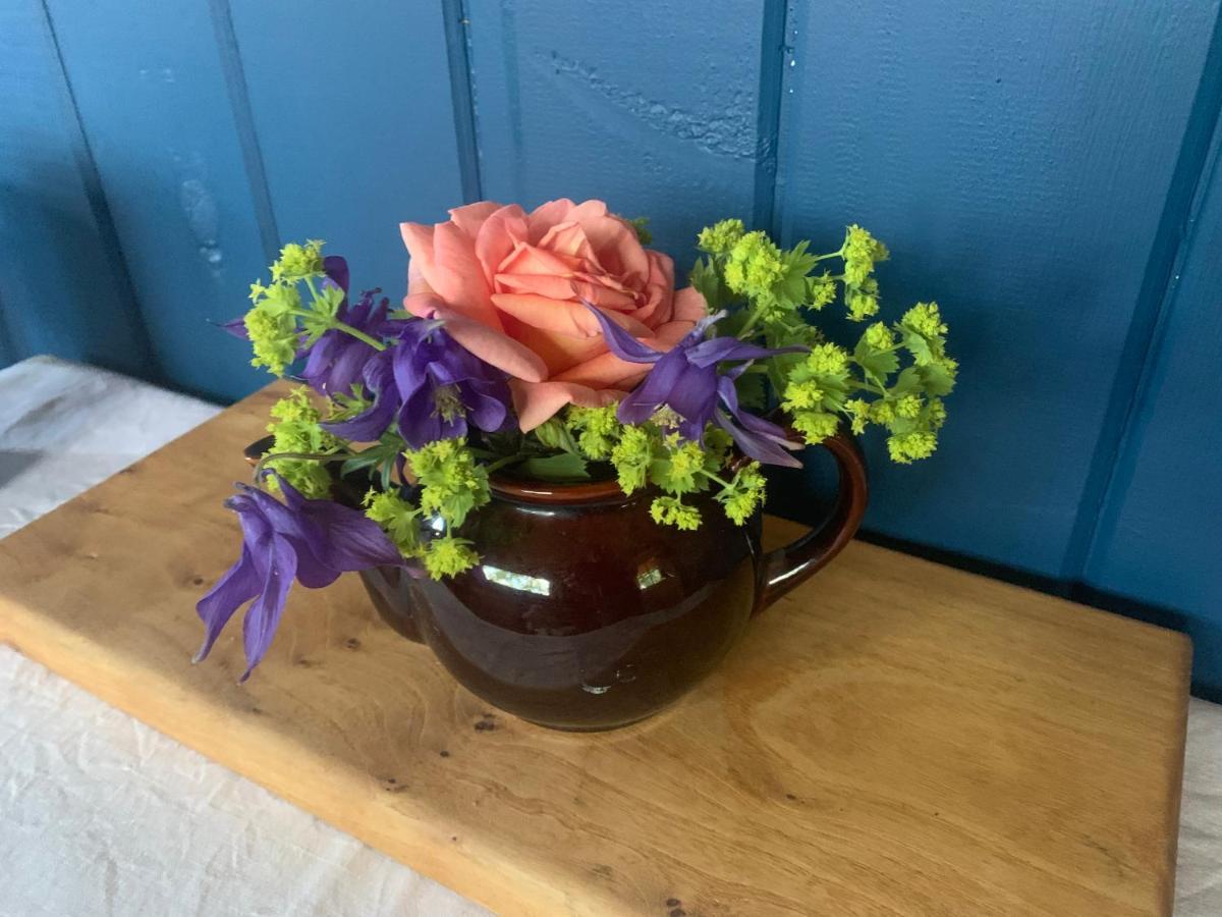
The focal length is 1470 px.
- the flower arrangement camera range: 18 inches
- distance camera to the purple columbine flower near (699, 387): 17 inches
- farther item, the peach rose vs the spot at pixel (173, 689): the spot at pixel (173, 689)
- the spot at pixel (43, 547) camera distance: 26 inches
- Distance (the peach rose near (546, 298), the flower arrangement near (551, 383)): 1 inch
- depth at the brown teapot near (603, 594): 19 inches
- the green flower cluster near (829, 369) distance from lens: 19 inches
